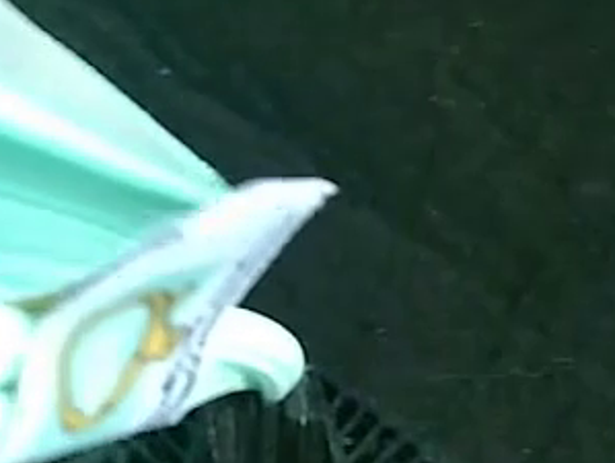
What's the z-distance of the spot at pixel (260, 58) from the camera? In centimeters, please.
approx. 21.3 centimetres
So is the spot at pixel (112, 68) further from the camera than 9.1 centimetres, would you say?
yes
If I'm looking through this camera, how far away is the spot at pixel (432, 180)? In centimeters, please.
approx. 20.4 centimetres
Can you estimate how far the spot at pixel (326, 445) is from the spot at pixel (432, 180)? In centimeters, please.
approx. 9.9 centimetres
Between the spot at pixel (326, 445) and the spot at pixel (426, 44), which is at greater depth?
the spot at pixel (426, 44)
